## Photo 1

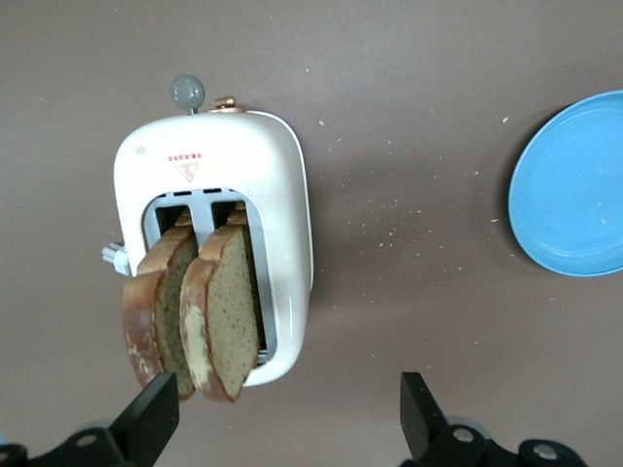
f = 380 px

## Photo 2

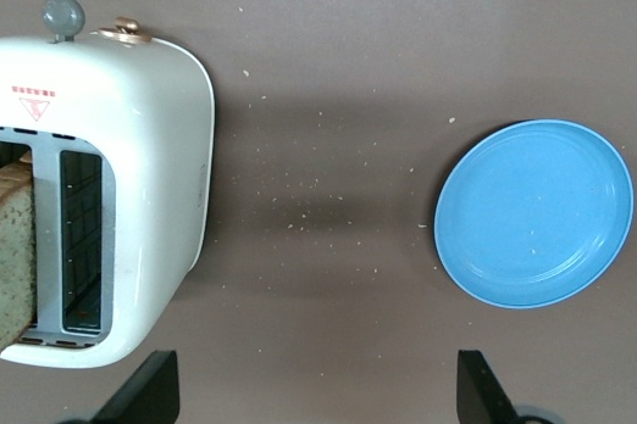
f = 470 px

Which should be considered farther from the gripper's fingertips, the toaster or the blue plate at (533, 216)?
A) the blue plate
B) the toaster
A)

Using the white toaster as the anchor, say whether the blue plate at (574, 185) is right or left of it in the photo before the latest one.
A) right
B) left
A)

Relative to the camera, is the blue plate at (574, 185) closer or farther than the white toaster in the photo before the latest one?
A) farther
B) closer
A)

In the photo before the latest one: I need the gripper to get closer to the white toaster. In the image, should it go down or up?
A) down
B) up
B)

